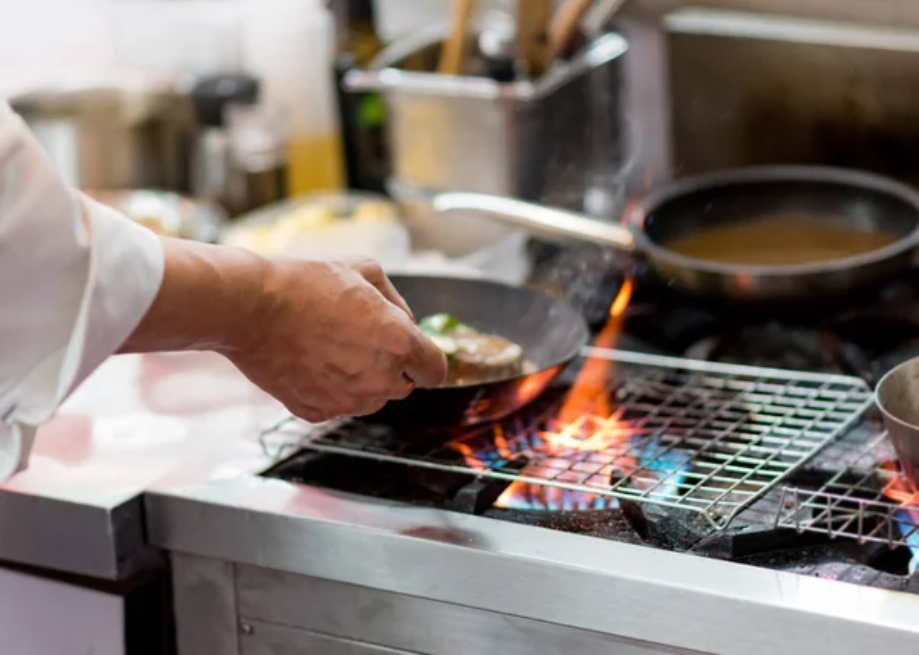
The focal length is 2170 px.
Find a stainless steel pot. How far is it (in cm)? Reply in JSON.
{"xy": [114, 135], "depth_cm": 221.8}
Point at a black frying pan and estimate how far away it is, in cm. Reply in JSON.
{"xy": [497, 317], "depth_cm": 177.4}
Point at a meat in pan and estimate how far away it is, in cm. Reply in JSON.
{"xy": [474, 352], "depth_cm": 165.0}
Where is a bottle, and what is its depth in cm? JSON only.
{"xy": [216, 133], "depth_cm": 219.7}
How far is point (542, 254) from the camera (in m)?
1.95
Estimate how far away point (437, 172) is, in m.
2.04
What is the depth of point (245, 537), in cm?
157.5
